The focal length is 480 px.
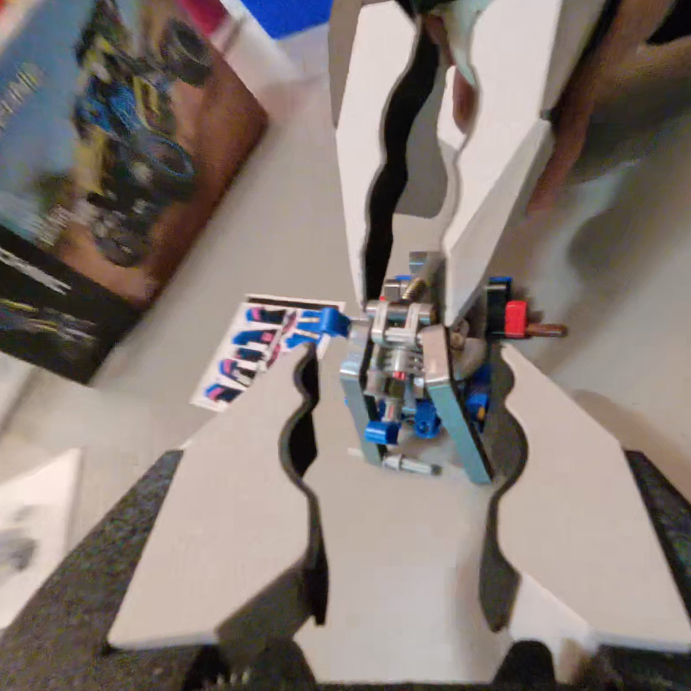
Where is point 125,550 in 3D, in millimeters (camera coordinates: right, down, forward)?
(-33, 32, 75)

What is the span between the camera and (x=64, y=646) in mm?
62

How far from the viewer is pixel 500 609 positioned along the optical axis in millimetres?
70

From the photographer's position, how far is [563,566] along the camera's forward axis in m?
0.06

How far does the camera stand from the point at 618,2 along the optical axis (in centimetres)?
13.6

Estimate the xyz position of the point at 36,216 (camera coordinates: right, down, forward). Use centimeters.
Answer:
(-18.3, -7.4, 33.0)

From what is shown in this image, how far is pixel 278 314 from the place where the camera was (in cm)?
30.1

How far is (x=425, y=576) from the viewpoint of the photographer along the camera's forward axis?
0.563ft

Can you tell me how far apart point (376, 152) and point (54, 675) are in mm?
158

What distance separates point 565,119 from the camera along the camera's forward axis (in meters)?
0.16

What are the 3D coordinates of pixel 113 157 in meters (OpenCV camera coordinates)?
(-0.147, -0.119, 0.353)

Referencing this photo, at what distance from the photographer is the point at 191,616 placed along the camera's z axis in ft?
0.21

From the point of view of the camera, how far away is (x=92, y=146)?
0.34 m
